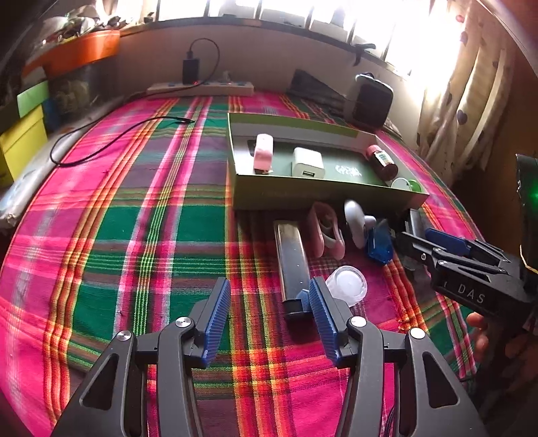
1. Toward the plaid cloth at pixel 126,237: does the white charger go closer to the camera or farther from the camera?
closer
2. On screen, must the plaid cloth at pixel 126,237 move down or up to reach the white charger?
up
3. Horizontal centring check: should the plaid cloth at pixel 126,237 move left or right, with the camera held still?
right
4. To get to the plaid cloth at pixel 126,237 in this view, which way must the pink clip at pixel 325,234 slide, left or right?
left
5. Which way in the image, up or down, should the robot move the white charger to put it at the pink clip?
down
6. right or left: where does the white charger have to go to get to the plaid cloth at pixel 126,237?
left
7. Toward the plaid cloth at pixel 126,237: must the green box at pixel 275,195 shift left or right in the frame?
left
